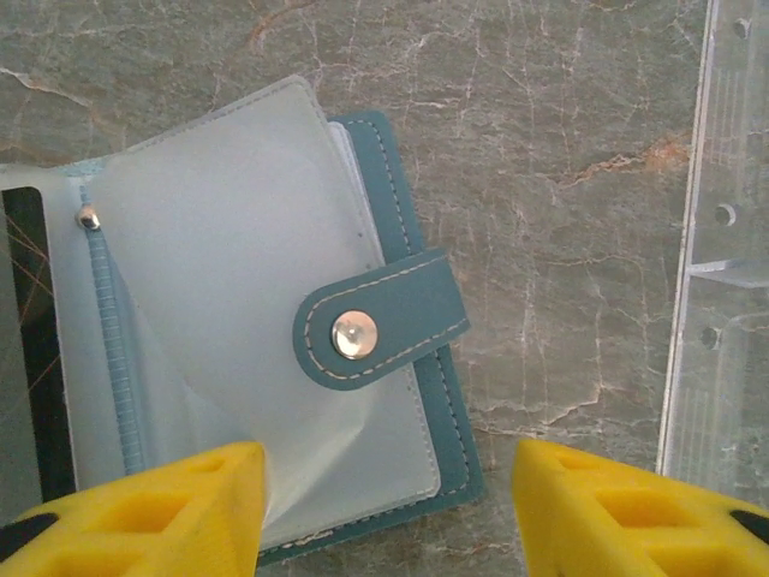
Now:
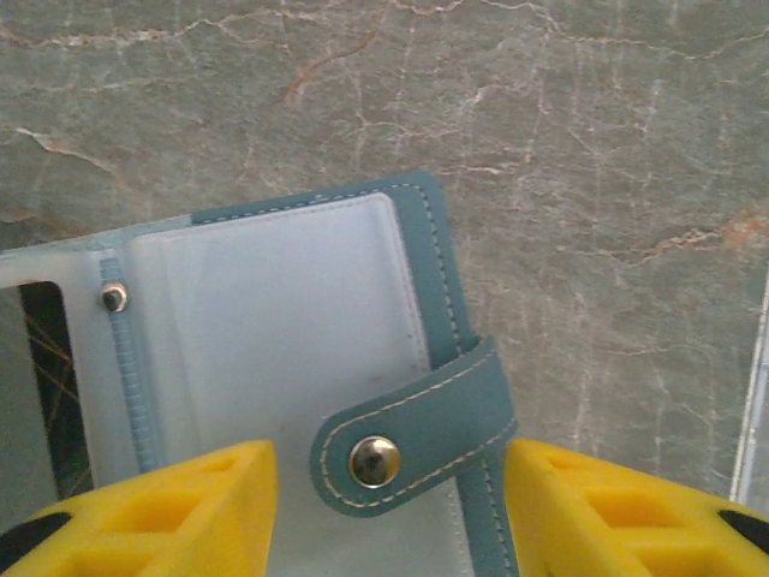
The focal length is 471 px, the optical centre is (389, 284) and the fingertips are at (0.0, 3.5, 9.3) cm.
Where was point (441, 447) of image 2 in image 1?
[408, 329]
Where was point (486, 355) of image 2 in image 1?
[438, 257]
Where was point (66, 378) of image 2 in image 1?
[41, 273]
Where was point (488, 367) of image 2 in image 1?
[441, 266]
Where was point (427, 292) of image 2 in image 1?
[380, 205]
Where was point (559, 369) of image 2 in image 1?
[505, 278]
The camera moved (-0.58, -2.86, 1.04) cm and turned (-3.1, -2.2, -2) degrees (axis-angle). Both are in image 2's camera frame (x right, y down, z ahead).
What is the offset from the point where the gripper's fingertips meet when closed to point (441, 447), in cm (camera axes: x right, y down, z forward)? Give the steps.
Match in image 1: (408, 329)
Lens distortion: small
With the camera's turn undone = (408, 329) rotated by (3.1, 2.2, 2) degrees = (425, 304)
Parallax in y = 304 - 447 = -143 px
Pixels from centre = 304 - 284 = 20 px
Depth = (focal length * move down - pixels from centre * move ahead) / parallax = (471 * (-2.86) - 20 * 1.04) / (-143) = (-1347.06 - 20.8) / (-143) = -1367.86 / (-143) = 9.6 cm
Right of the camera = (x - centre x) * depth / focal length = (441 - 389) * 9.6 / 471 = 1.1 cm
Down from the camera = (y - centre y) * depth / focal length = (447 - 284) * 9.6 / 471 = 3.3 cm
From the fingertips = (right, down, depth) - fingertips = (1.1, 3.3, 9.6) - (0.0, 3.5, 9.3) = (1.1, -0.2, 0.3) cm
Between the fingers? yes
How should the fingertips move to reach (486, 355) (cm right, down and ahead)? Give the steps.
Match in image 1: (438, 257)
Lens distortion: small
With the camera's turn undone = (438, 257) rotated by (3.1, 2.2, 2) degrees = (458, 233)
Parallax in y = 233 - 355 = -122 px
Pixels from centre = 233 - 284 = -51 px
Depth = (focal length * move down - pixels from centre * move ahead) / parallax = (471 * (-2.86) - (-51) * 1.04) / (-122) = (-1347.06 - (-53.04)) / (-122) = -1294.02 / (-122) = 10.6 cm
Right of the camera = (x - centre x) * depth / focal length = (486 - 389) * 10.6 / 471 = 2.2 cm
Down from the camera = (y - centre y) * depth / focal length = (355 - 284) * 10.6 / 471 = 1.6 cm
From the fingertips = (right, down, depth) - fingertips = (2.2, 1.6, 10.6) - (0.0, 3.5, 9.3) = (2.2, -1.9, 1.3) cm
Between the fingers? no
